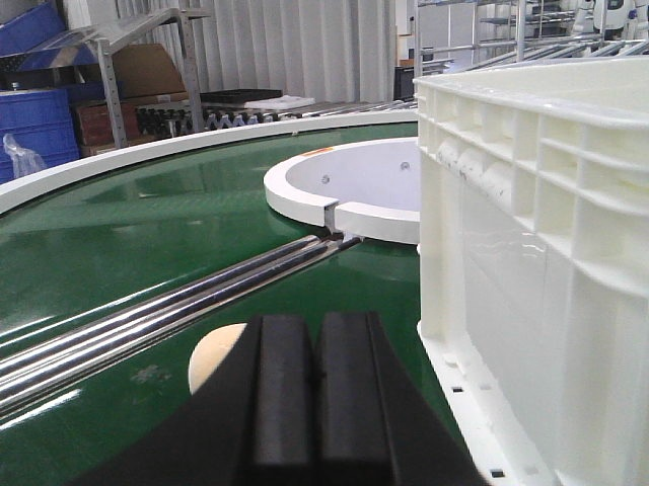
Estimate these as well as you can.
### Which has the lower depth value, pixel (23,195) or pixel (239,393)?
Pixel (239,393).

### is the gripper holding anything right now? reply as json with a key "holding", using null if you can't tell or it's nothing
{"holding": null}

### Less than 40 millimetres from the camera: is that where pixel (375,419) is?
No.

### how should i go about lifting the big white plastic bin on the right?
grip it firmly under its thick rim and keep it level as you lift.

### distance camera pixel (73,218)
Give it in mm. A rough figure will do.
Approx. 908 millimetres.

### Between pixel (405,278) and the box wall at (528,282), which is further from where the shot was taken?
Pixel (405,278).

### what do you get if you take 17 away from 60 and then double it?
you get 86, since 60 minus 17 is 43 and twice that is 86.

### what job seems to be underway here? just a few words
unclear, maybe reaching toward the green surface

